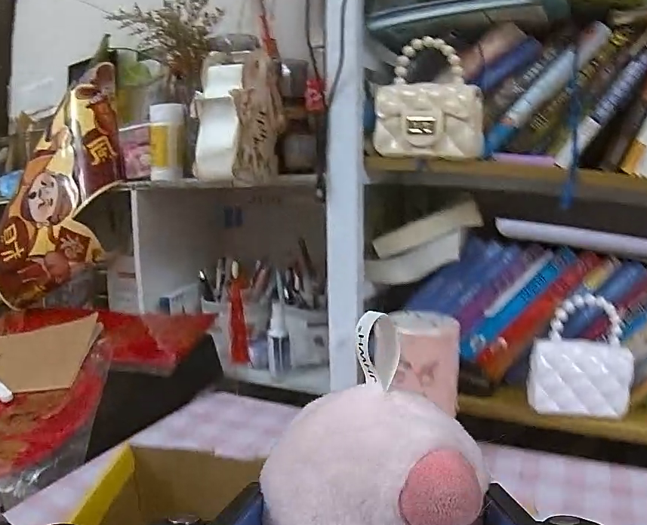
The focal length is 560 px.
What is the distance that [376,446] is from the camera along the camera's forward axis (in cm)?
11.2

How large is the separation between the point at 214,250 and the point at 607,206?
0.714 metres

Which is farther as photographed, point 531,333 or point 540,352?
point 531,333

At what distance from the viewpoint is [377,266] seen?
709mm

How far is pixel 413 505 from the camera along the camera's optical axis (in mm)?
103

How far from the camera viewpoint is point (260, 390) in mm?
844

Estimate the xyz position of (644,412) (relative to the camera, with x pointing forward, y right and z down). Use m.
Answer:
(0.584, 0.387, 0.170)

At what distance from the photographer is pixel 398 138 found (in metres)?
0.637

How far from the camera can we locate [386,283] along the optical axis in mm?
742

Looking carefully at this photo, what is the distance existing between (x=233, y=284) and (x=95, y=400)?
0.776 ft

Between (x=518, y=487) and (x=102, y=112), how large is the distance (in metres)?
0.879

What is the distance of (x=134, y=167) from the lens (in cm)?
93.8

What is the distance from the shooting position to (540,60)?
0.607 meters

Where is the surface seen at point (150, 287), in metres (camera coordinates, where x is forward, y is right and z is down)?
(0.942, -0.298, 0.037)

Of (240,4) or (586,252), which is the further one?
(240,4)

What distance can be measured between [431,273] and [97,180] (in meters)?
0.573

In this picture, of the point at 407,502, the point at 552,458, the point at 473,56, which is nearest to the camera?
the point at 407,502

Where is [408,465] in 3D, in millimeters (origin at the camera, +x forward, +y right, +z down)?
(107, 17, 40)

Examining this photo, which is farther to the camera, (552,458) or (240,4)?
(240,4)

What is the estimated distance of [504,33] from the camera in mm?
610

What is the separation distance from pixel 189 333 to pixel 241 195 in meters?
0.355

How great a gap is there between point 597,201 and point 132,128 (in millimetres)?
746

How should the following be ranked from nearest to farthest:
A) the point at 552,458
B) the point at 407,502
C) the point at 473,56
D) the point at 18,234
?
the point at 407,502 → the point at 552,458 → the point at 473,56 → the point at 18,234
